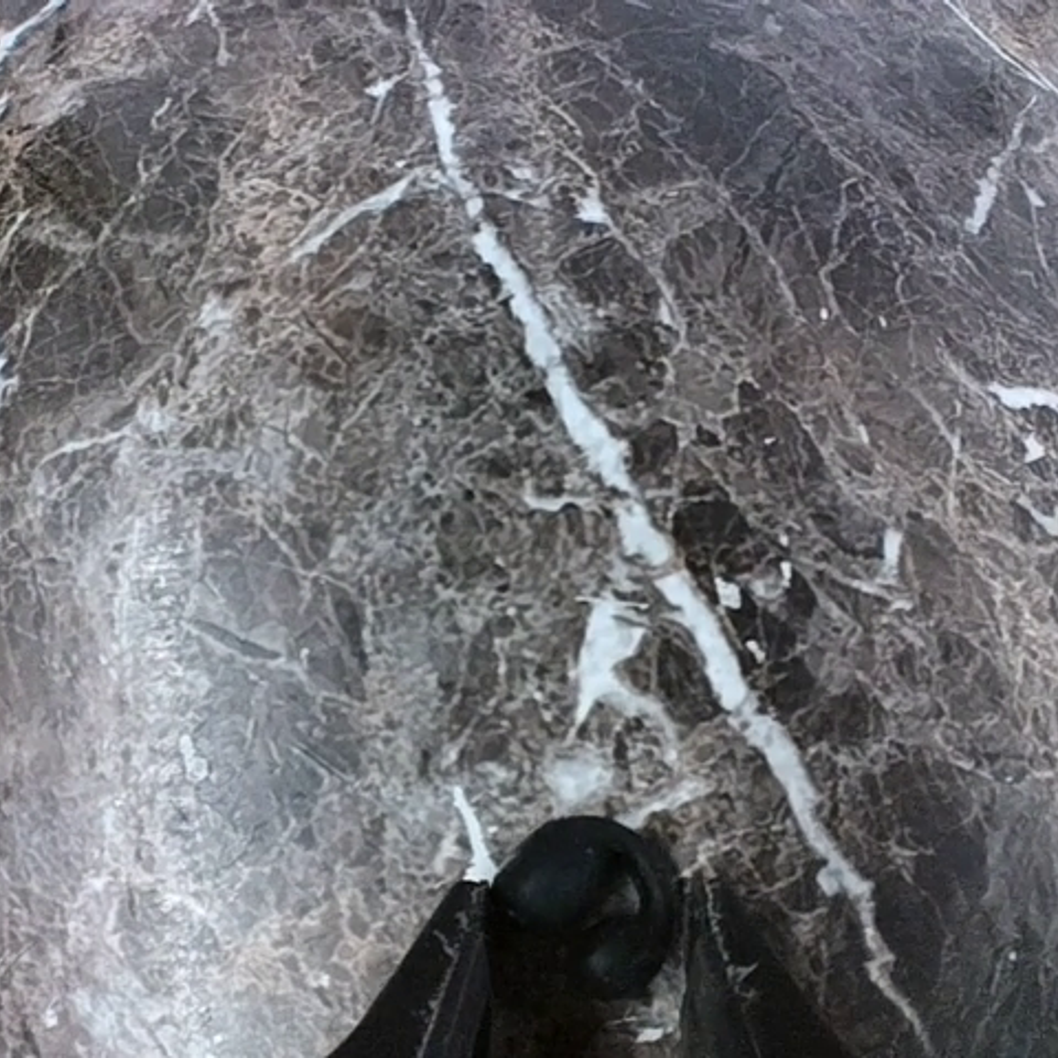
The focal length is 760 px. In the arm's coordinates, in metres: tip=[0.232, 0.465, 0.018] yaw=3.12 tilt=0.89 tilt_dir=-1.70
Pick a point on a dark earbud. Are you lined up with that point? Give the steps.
Dark earbud: pixel (567, 871)
Where the gripper would land, going straight down: (590, 914)
Offset right in the image ≈ -0.003 m
Offset up in the image ≈ 0.006 m
Image right, in the arm's axes = (cos(yaw), sin(yaw)) = (cos(3.12), sin(3.12)) = (-1.000, 0.022)
Image up, in the arm's axes = (-sin(yaw), cos(yaw)) = (-0.022, -1.000)
Move = offset right × image right + offset up × image up = -0.003 × (-1.000, 0.022) + 0.006 × (-0.022, -1.000) = (0.003, -0.006) m
Goal = tip + move = (0.232, 0.465) + (0.003, -0.006) = (0.235, 0.459) m
Length of the move = √(0.003² + (-0.006)²) = 0.007 m
Lined up (within 0.02 m)? 0.007 < 0.02, so yes
